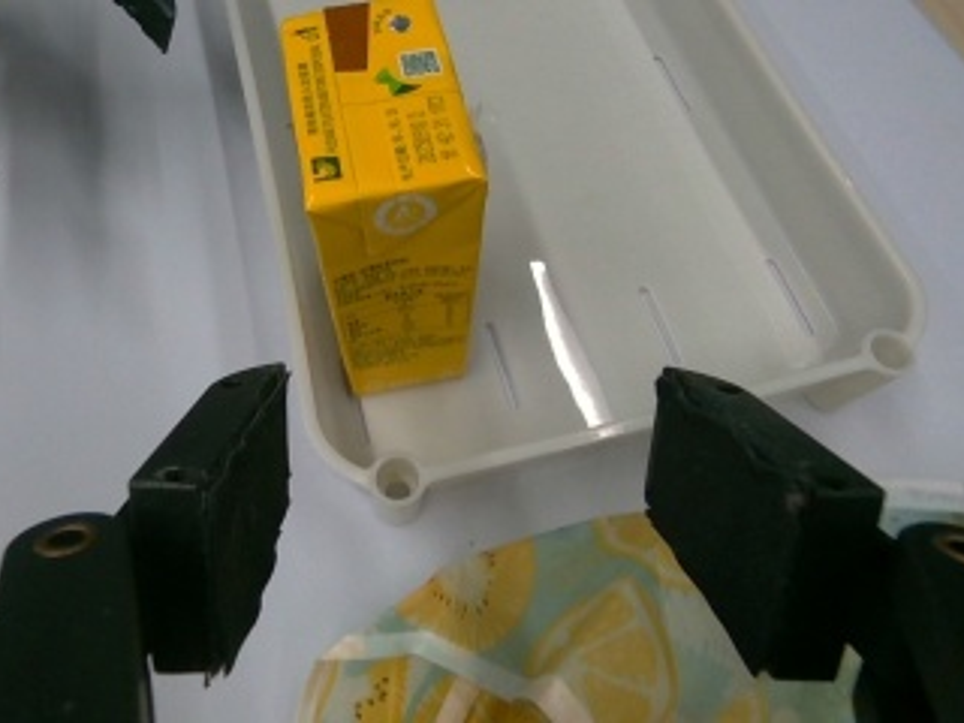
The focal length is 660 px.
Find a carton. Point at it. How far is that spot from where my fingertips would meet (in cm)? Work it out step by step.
Where the fingertips would meet: pixel (457, 399), depth ≈ 11.2 cm
Carton: pixel (387, 197), depth ≈ 14.5 cm
Forward = object depth − fingertip depth = 14.5 − 11.2 = 3.3 cm
Right of the fingertips ≈ -1.3 cm
Down from the fingertips ≈ -4.3 cm
Distance = √(forward² + right² + down²) = √(3.3² + (-1.3)² + (-4.3)²) = 5.6 cm
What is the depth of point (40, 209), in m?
0.276
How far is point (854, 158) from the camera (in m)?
0.291
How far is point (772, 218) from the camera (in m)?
0.269
